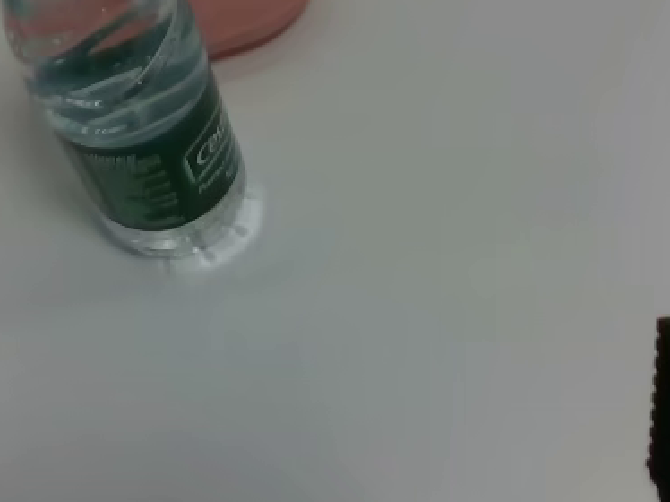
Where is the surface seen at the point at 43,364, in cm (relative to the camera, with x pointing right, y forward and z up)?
(-9.6, 36.0, -3.8)

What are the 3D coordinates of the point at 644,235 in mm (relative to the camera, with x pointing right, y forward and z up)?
(100, 361, 5)

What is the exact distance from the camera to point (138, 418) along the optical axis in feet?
1.130

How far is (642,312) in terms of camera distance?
34.6cm

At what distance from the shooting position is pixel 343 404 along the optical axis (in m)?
0.339

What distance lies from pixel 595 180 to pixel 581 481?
0.355 feet

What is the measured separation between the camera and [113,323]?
1.200 feet

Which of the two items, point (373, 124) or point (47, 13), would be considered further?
point (373, 124)

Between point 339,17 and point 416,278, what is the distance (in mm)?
130

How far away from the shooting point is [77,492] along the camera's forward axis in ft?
1.092

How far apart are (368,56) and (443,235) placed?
0.090 m

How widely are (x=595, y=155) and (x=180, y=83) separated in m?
0.153

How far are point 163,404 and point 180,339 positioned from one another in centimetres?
2.3

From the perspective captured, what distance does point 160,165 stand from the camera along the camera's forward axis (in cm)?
32.9

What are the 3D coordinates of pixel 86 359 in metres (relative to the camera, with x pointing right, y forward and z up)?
(-0.082, 0.359, -0.036)

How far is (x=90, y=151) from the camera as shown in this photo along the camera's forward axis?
32.1cm

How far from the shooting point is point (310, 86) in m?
0.416

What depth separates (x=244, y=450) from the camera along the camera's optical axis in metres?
0.334
